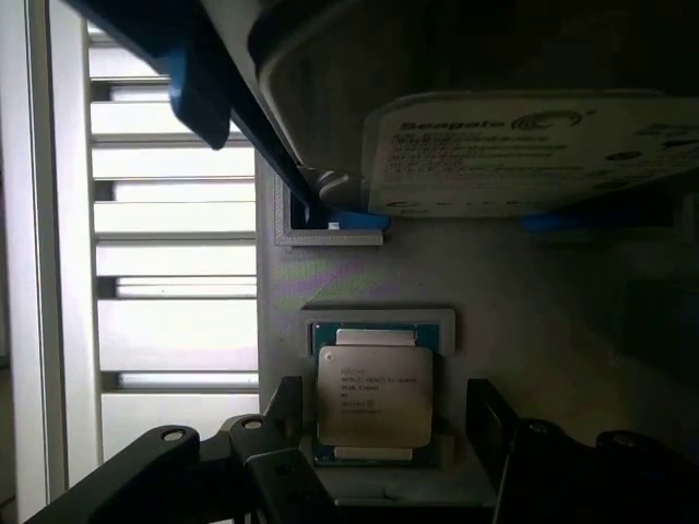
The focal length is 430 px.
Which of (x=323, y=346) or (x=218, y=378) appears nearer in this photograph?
(x=323, y=346)

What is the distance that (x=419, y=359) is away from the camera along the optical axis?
15.7 centimetres

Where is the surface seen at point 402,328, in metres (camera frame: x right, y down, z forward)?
(0.020, 0.023, 0.160)

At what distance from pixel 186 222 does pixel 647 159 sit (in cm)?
15.7

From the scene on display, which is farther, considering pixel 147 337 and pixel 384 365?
pixel 147 337

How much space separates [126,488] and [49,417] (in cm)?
13.7

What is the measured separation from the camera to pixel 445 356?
0.169 m

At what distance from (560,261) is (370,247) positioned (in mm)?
74

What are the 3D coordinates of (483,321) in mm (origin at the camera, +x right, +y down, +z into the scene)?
(53, 21, 168)

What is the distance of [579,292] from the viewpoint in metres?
0.166

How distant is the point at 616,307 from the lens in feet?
0.543

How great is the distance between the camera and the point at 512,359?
0.168 metres

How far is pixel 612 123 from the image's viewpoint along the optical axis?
0.055m

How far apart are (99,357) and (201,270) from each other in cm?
5.8

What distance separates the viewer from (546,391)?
16.8 cm

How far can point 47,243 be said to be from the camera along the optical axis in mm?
178

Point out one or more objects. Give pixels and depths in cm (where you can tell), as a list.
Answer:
- cpu (375, 393): 15.8 cm
- grey holder (384, 317): 16.0 cm
- upright silver hard drive (525, 154)
